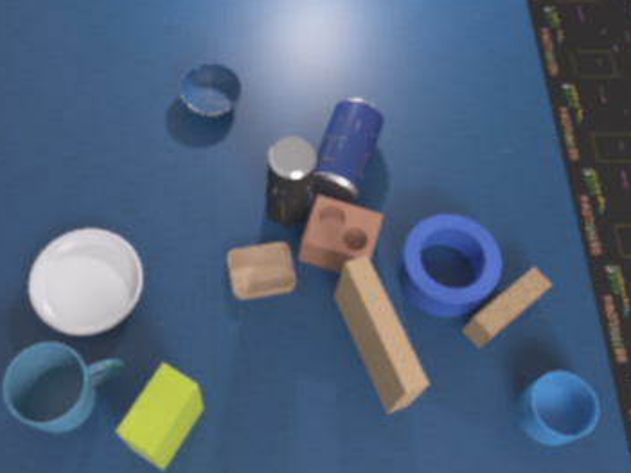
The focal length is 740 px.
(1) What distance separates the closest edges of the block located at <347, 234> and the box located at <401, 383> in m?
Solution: 0.015 m
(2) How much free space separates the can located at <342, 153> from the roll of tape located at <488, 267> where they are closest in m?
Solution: 0.078 m
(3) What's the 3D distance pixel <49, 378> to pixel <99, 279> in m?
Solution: 0.128 m
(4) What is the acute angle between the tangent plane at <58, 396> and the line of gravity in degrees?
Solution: 90 degrees
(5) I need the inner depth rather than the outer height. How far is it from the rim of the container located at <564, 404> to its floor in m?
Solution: 0.044 m
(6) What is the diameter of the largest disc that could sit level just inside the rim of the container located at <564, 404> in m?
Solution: 0.066 m
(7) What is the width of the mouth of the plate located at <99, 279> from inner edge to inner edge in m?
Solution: 0.125 m
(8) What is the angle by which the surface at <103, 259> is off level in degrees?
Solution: 0 degrees
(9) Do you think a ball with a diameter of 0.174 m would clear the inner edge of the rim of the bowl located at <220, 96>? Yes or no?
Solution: no
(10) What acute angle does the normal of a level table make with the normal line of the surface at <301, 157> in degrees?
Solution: 1 degree
